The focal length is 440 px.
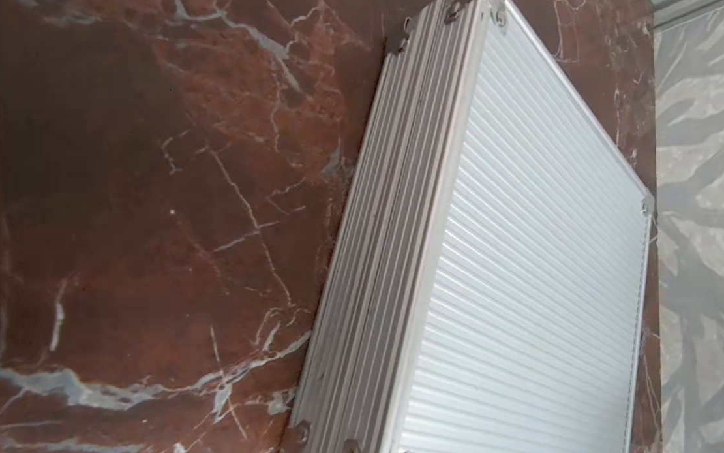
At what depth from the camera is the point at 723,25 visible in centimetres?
49.2

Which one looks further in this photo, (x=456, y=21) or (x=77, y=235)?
(x=456, y=21)

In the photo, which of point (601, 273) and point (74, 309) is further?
point (601, 273)

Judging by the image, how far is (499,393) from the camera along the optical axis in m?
0.17

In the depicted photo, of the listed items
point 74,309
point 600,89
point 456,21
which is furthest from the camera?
point 600,89

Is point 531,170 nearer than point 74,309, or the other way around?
point 74,309

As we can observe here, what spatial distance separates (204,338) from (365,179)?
0.09 m

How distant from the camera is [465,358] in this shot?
0.531ft

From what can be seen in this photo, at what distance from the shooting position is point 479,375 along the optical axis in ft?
0.55

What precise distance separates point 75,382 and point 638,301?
11.83 inches

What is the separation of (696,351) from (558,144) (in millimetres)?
424

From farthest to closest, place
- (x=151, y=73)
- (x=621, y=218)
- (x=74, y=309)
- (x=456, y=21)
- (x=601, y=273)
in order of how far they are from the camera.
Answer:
(x=621, y=218), (x=601, y=273), (x=456, y=21), (x=151, y=73), (x=74, y=309)

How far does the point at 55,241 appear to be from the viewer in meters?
0.15

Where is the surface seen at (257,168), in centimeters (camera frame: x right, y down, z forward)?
(-4.1, -2.1, 19.1)

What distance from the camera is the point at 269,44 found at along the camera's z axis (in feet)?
0.66

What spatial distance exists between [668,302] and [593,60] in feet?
0.98

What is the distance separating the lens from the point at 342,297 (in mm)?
186

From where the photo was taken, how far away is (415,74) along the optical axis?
0.21 metres

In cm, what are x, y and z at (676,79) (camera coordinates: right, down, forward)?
(39.0, -17.0, 52.4)

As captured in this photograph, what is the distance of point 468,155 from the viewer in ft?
0.57

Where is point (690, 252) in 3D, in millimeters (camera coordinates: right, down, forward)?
(397, 28, 485)

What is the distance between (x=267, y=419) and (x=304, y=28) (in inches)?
6.28

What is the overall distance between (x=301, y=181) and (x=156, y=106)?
0.06m
